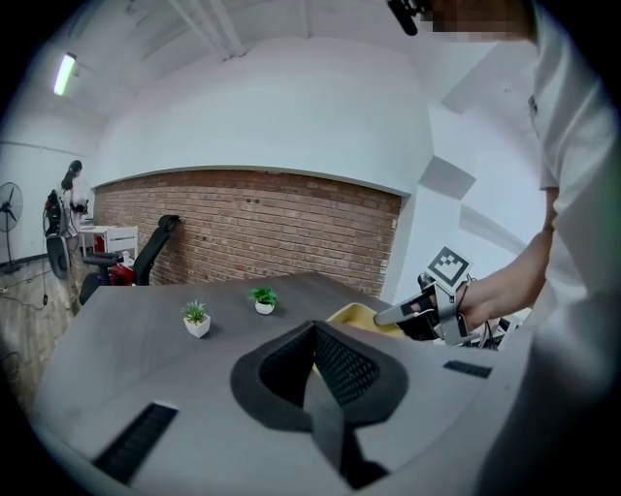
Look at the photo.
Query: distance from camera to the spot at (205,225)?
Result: About 108.9 centimeters.
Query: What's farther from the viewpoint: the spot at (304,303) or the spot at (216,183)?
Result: Probably the spot at (216,183).
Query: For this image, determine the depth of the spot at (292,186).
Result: About 101.4 centimeters.
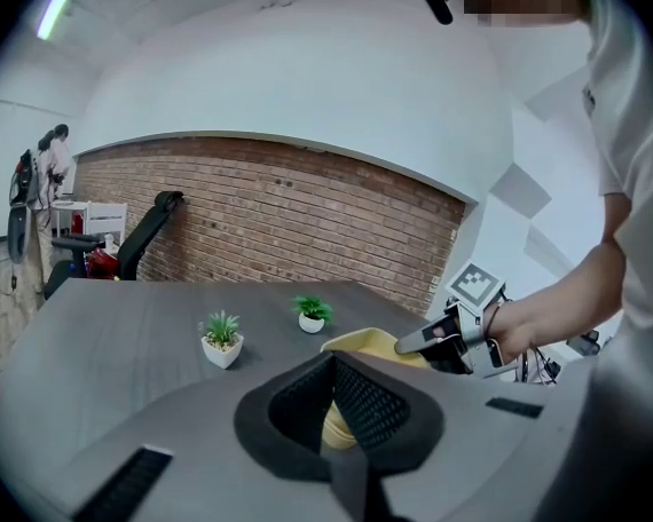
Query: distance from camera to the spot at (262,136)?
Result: About 83.4 centimeters.
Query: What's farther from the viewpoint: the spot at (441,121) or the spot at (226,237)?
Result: Probably the spot at (226,237).
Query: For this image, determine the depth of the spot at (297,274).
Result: About 104.7 centimeters.
